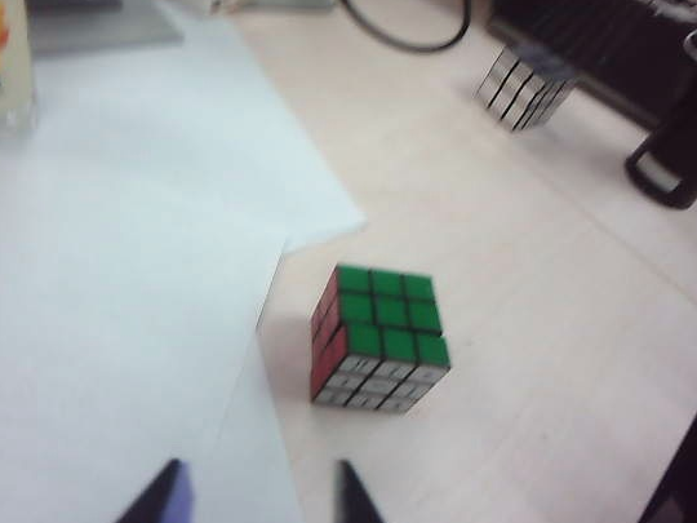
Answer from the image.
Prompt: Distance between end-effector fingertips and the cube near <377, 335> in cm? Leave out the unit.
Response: 20.7

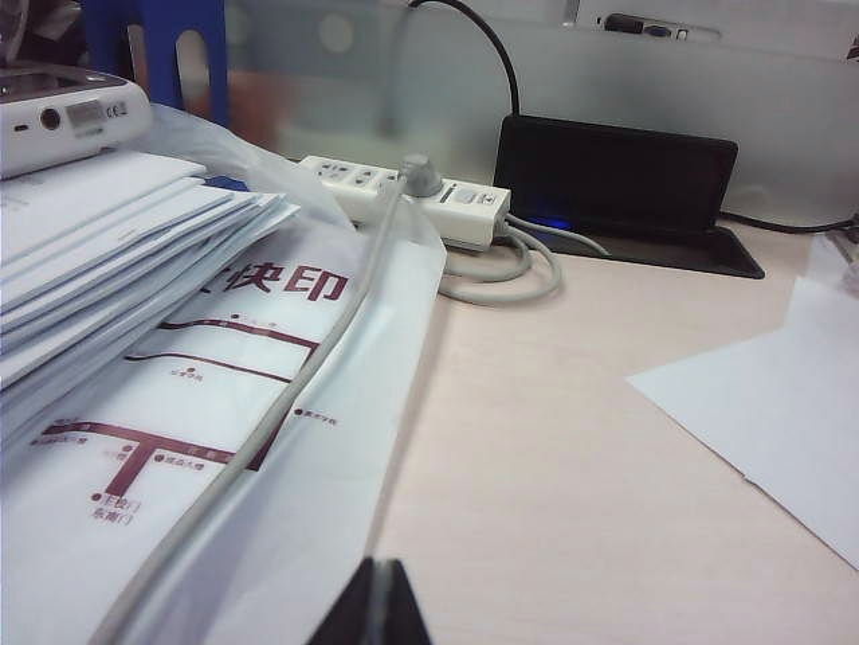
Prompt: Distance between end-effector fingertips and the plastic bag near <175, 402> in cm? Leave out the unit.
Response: 23.6

